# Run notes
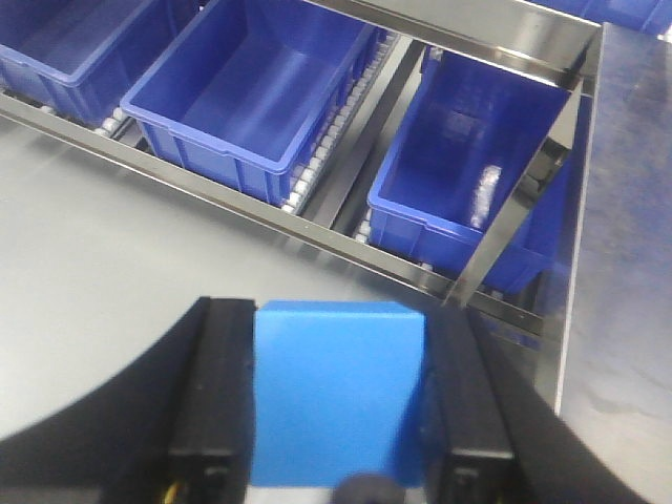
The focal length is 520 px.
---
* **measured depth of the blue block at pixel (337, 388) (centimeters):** 11
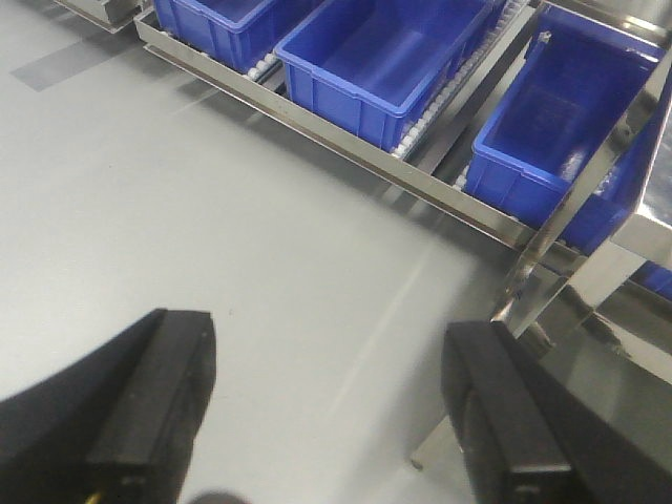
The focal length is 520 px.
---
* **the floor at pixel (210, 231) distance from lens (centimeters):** 128
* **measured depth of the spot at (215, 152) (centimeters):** 143
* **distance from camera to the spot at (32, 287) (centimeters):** 113
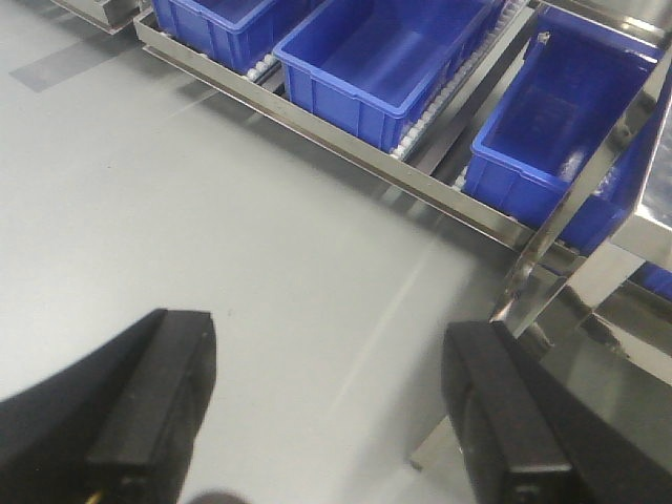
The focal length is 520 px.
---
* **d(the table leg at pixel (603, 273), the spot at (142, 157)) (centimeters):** 118
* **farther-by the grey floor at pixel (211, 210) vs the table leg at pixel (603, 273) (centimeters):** 84
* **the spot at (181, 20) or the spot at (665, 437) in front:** spot at (665, 437)
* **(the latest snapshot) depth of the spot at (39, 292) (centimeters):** 112
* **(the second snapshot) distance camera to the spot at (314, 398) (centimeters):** 107
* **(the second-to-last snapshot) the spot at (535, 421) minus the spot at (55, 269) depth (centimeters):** -107
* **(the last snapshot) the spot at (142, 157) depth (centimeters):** 138
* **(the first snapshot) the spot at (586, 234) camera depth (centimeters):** 37
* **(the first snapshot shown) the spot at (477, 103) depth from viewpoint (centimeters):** 115
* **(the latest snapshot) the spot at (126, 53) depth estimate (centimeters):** 162
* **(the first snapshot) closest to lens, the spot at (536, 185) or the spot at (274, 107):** spot at (536, 185)
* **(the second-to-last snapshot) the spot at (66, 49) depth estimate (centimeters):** 159
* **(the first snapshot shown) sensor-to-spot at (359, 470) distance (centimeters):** 11
